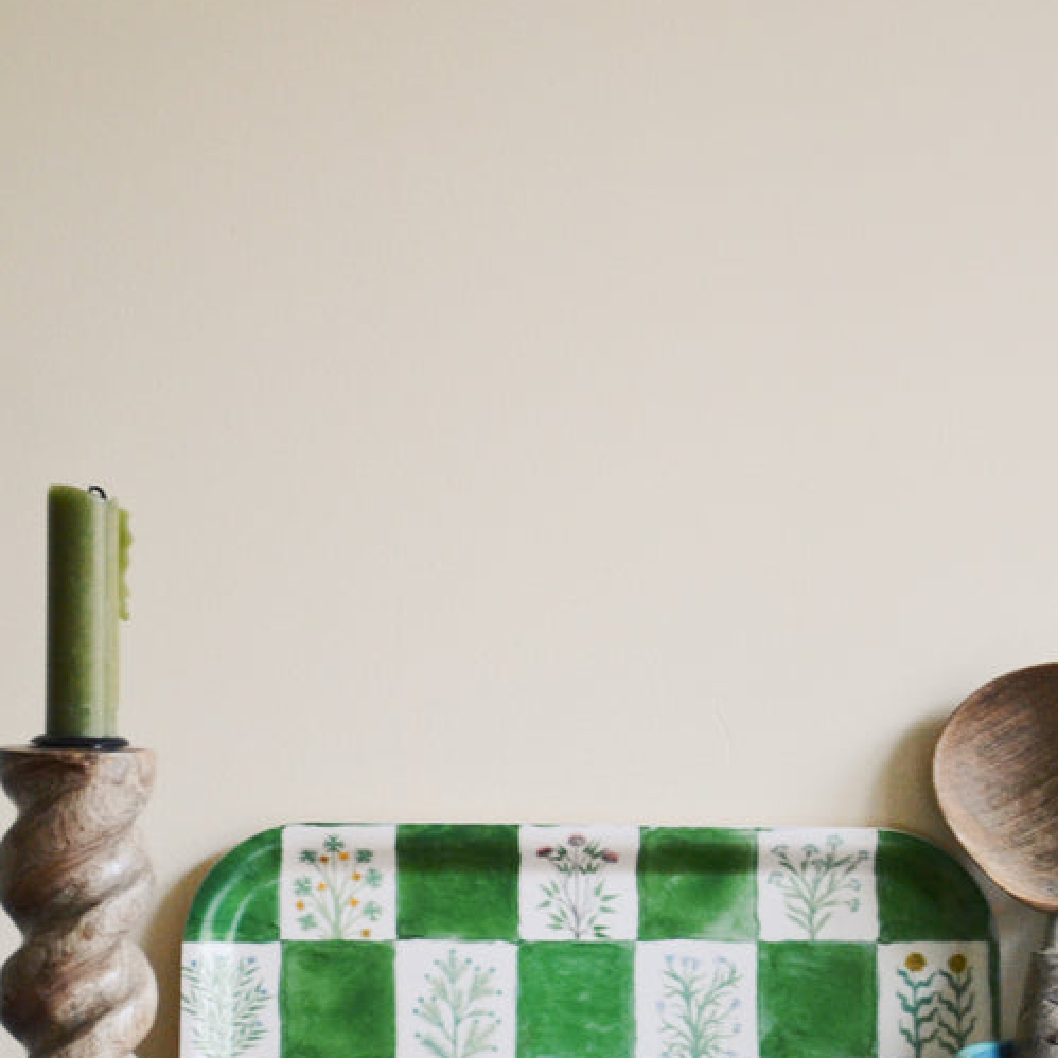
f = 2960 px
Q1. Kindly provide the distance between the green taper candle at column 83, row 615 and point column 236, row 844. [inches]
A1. They're about 4.8 inches apart.

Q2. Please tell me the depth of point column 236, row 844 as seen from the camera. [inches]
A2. 39.7 inches.

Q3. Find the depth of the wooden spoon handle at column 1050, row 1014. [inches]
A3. It's roughly 37.6 inches from the lens.

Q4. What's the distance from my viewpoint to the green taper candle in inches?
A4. I'd say 36.3 inches.

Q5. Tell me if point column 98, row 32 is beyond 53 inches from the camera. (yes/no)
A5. no

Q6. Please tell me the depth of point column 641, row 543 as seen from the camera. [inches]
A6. Around 40.0 inches.

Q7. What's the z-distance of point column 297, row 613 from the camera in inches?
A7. Around 40.0 inches.

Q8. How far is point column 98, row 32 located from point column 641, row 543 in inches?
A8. 10.1 inches or so.

